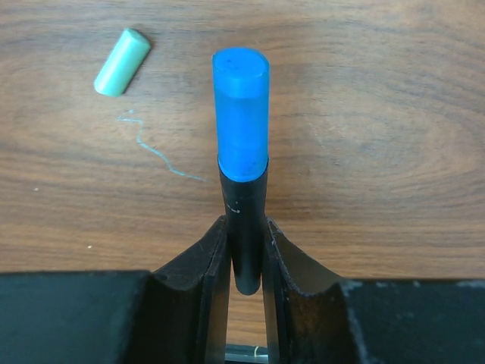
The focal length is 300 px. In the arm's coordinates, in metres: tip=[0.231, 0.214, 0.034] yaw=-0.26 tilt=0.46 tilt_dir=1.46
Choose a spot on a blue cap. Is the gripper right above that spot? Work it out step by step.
Blue cap: pixel (239, 68)
Where the gripper would land: (245, 222)
Error right in the image: about 0.004 m
Error up in the image: about 0.075 m
Image right, in the arm's axes = (cos(yaw), sin(yaw)) = (cos(-0.26), sin(-0.26)) = (0.966, -0.257)
Image up, in the arm's axes = (-sin(yaw), cos(yaw)) = (0.257, 0.966)
Move = error right * image right + error up * image up = 0.004 * (0.966, -0.257) + 0.075 * (0.257, 0.966) = (0.023, 0.071) m
Target = tip + move = (0.231, 0.214) + (0.023, 0.071) = (0.254, 0.285) m
Length of the move = sqrt(0.023^2 + 0.071^2) = 0.075 m
Lined up (within 0.02 m)? 0.075 >= 0.02, so no
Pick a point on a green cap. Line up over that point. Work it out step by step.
Green cap: pixel (130, 51)
Where the gripper would land: (245, 222)
Error right in the image: about -0.051 m
Error up in the image: about 0.079 m
Image right, in the arm's axes = (cos(yaw), sin(yaw)) = (cos(-0.26), sin(-0.26)) = (0.966, -0.257)
Image up, in the arm's axes = (-sin(yaw), cos(yaw)) = (0.257, 0.966)
Move = error right * image right + error up * image up = -0.051 * (0.966, -0.257) + 0.079 * (0.257, 0.966) = (-0.029, 0.089) m
Target = tip + move = (0.231, 0.214) + (-0.029, 0.089) = (0.202, 0.303) m
Length of the move = sqrt((-0.029)^2 + 0.089^2) = 0.094 m
Lined up before moving (within 0.02 m)? 0.094 >= 0.02, so no
